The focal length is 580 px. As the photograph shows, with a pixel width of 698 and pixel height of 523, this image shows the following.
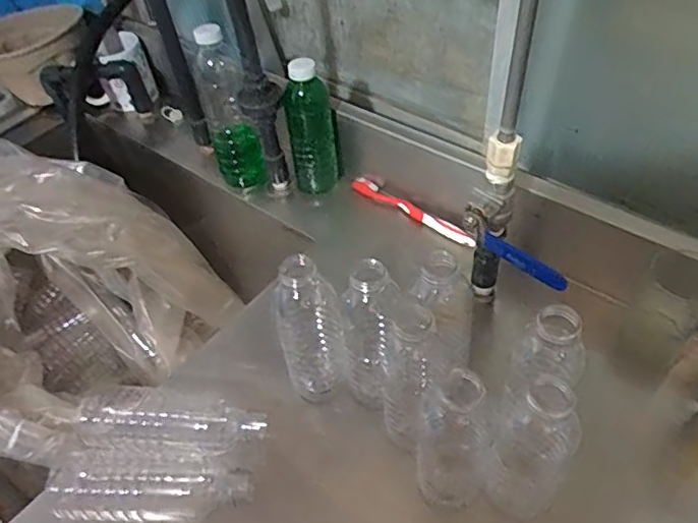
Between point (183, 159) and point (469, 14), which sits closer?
point (469, 14)

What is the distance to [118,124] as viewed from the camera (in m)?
1.028

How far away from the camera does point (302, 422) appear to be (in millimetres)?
579

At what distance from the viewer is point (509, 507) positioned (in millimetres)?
491

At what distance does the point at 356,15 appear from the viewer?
2.634 feet

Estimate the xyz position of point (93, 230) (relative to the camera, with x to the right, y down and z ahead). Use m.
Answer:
(-0.341, -0.041, 0.778)

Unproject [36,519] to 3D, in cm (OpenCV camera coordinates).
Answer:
(-28.0, 23.1, 52.2)

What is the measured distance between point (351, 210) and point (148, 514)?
1.489ft

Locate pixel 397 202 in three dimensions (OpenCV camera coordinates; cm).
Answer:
(6.2, -7.5, 75.2)

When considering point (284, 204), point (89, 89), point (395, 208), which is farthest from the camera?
point (89, 89)

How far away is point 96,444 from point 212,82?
1.453ft

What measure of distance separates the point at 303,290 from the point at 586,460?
0.385m

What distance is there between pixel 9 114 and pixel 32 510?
0.777m

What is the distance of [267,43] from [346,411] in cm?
59.3

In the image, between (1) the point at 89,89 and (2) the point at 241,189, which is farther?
(1) the point at 89,89

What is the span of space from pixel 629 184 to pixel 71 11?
2.847 ft

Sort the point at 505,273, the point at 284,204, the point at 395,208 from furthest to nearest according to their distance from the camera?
the point at 284,204 > the point at 395,208 > the point at 505,273

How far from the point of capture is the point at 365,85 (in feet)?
2.878

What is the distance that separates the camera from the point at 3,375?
0.707 metres

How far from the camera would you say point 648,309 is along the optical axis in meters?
0.568

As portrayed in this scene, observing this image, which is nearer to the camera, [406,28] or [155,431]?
[155,431]

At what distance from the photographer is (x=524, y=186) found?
24.03 inches

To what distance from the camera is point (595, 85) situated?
2.005ft
